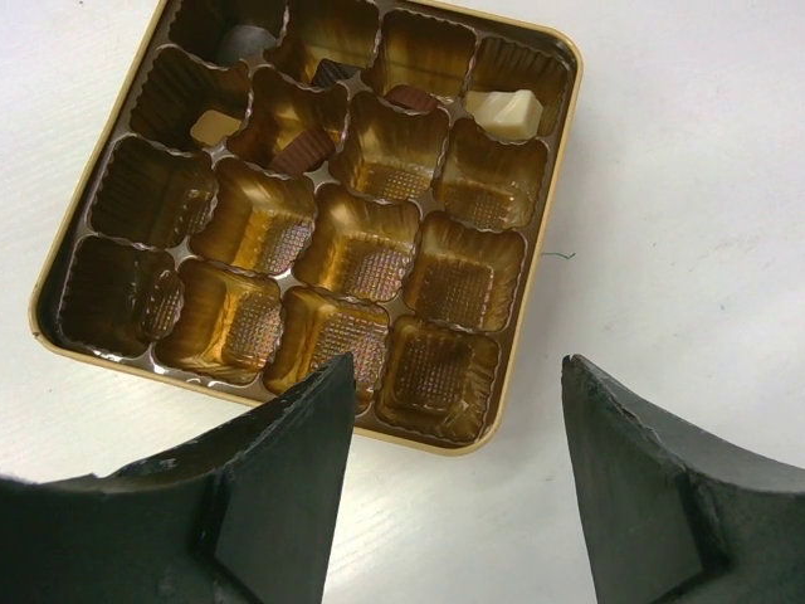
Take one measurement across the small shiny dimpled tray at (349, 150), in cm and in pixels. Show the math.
Actual size ≈ 17.8 cm
Opposite edges: (99, 146), (537, 250)
Size in pixels = √((537 − 99)² + (250 − 146)²) = 450 px
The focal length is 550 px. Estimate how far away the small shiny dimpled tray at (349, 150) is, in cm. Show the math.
Distance from the camera = focal length × actual size / size in pixels = 550 × 17.8 / 450 = 21.8 cm
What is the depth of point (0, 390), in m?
0.248
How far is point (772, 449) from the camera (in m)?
0.252
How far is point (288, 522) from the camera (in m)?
0.092
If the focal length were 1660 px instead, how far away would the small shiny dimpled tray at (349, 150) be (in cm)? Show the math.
Distance from the camera = focal length × actual size / size in pixels = 1660 × 17.8 / 450 = 65.7 cm
